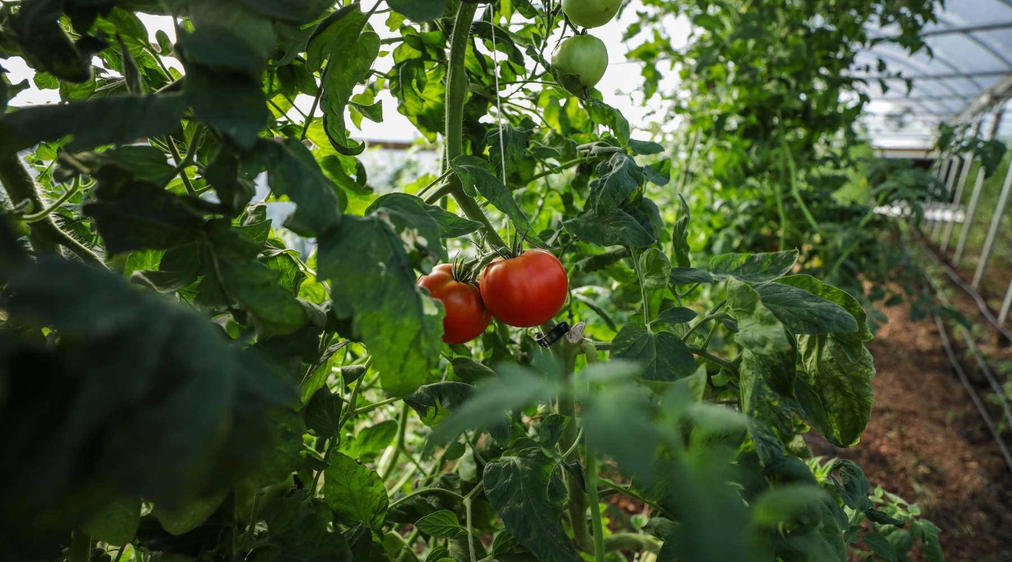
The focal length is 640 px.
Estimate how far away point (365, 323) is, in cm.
36.1
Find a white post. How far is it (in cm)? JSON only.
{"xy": [956, 200], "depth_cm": 450.6}
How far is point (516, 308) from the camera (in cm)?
52.3
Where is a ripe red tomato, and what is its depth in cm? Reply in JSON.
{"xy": [525, 288], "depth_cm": 51.7}
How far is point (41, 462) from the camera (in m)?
0.246
